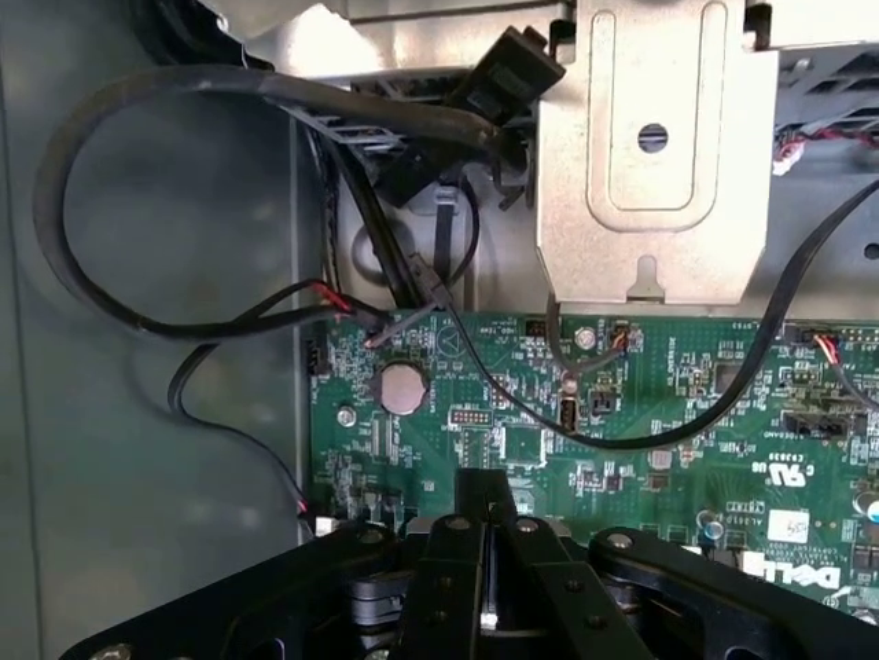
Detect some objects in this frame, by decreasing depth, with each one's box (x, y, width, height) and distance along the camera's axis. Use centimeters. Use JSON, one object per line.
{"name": "black cable", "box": [301, 126, 42, 167], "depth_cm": 22.6}
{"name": "black cable", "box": [320, 136, 104, 173], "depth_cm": 22.2}
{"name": "black cable", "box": [446, 177, 35, 110], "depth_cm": 21.8}
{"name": "black plastic connector", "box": [559, 397, 19, 35], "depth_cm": 19.4}
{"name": "green circuit board", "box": [310, 314, 569, 303], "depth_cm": 19.3}
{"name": "black plastic connector", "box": [781, 323, 57, 23], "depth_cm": 18.6}
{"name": "black plastic connector", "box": [341, 296, 53, 37], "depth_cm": 18.4}
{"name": "black plastic connector", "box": [781, 411, 69, 28], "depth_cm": 18.3}
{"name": "black cable", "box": [830, 364, 49, 48], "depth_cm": 17.1}
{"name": "black cable", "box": [426, 180, 453, 271], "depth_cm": 16.9}
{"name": "black plastic connector", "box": [408, 253, 45, 56], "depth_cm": 16.6}
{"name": "black cable", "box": [33, 65, 493, 277], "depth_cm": 11.8}
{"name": "silver metal bracket", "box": [537, 0, 240, 304], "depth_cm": 11.5}
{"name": "black plastic connector", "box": [375, 28, 191, 180], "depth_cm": 11.3}

